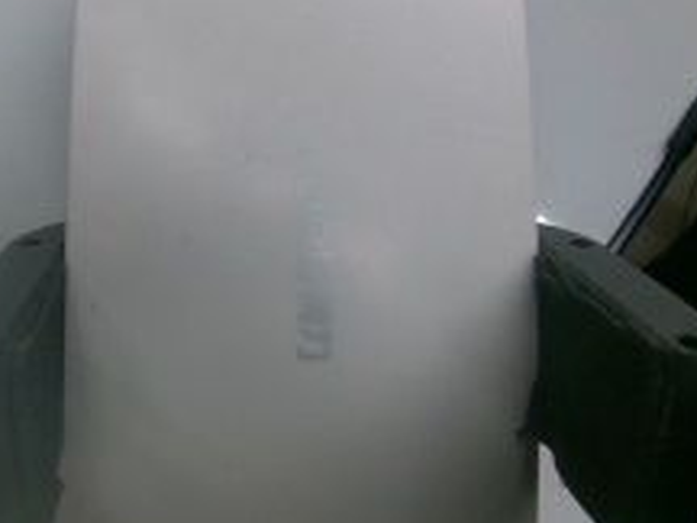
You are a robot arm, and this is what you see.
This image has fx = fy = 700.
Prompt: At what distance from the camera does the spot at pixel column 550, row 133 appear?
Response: 13.8 cm

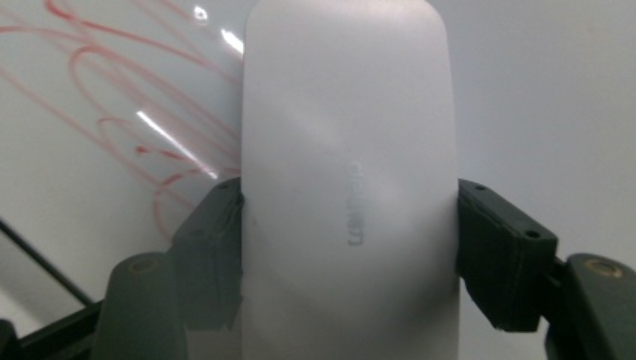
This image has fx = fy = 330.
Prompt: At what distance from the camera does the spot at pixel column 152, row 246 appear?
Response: 11.3 cm

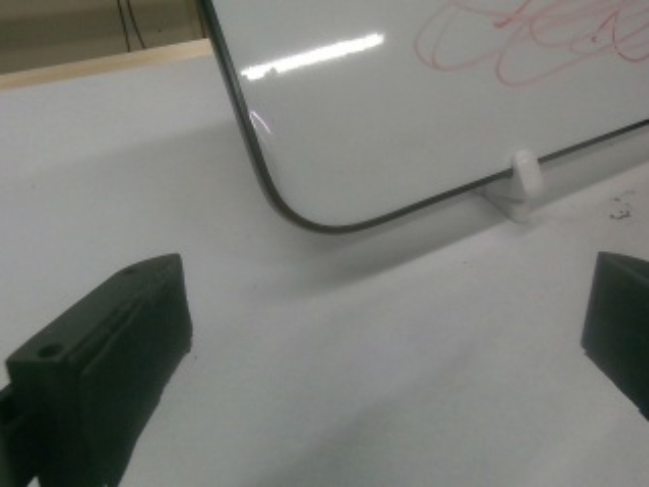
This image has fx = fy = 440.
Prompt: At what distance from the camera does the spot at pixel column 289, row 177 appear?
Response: 17.1 cm

